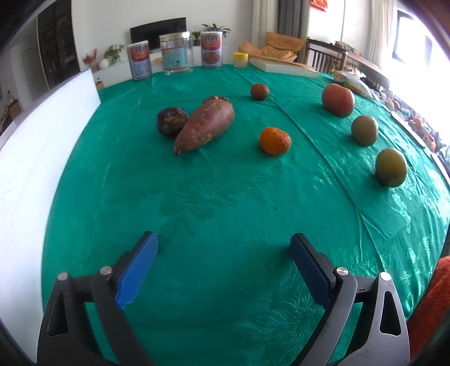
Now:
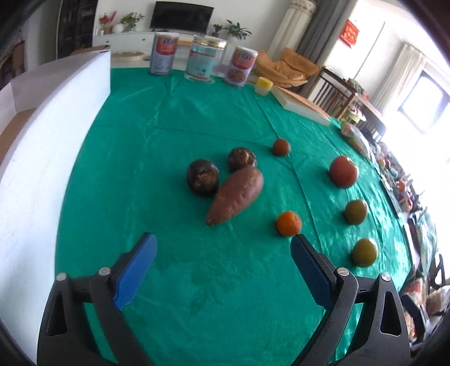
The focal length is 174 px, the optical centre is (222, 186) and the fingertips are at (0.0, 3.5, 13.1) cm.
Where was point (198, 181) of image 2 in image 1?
[166, 123]
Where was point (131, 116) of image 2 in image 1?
[118, 110]
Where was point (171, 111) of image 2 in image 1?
[152, 96]
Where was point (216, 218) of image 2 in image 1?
[181, 143]
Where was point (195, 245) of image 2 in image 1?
[166, 178]
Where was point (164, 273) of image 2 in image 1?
[132, 208]
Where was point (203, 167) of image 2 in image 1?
[169, 112]
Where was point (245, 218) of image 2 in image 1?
[223, 146]
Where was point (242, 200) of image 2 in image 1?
[205, 121]
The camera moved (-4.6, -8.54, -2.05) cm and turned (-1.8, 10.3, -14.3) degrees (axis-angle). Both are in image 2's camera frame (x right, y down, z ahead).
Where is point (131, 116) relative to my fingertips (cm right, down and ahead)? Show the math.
Same point in image 1: (118, 110)
Lens distortion: too large to triangulate
Depth by eye ≈ 23.9 cm
Right of the camera ≈ -15.0 cm
Down from the camera ≈ -11.4 cm
From the fingertips = (right, down, depth) − fingertips = (-15.0, -11.4, 23.9) − (0.0, 3.5, 13.1) = (-15.0, -14.9, 10.8) cm
Would the fingertips close on that exact spot? no
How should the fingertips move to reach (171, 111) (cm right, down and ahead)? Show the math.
Same point in image 1: (152, 96)
Lens distortion: too large to triangulate
Depth by eye ≈ 27.5 cm
Right of the camera ≈ -8.9 cm
Down from the camera ≈ -13.2 cm
From the fingertips = (right, down, depth) − fingertips = (-8.9, -13.2, 27.5) − (0.0, 3.5, 13.1) = (-8.9, -16.7, 14.4) cm
Would the fingertips close on that exact spot? no
